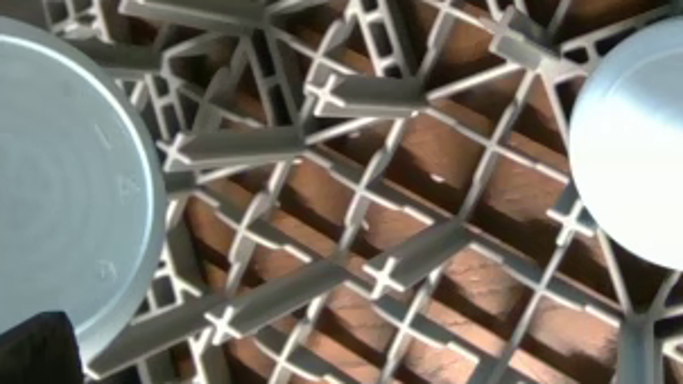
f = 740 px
So how far away from us is the surface at 521,177 in this picture?
A. 27.2 cm
B. 57.1 cm
Answer: A.
Please tell me the depth of the surface at 134,91 as seen from the camera.
A. 8.3 cm
B. 32.6 cm
C. 16.4 cm
Answer: B.
What depth does the camera see the surface at 249,362 at?
A. 23.3 cm
B. 33.0 cm
Answer: B.
Quick one: how much further out is the surface at 403,44 than the surface at 675,188?
A. 2.8 cm
B. 5.9 cm
C. 12.1 cm
Answer: C.
What's nearer the camera in this picture, the surface at 675,89 or the surface at 19,62?
A. the surface at 675,89
B. the surface at 19,62
Answer: A.
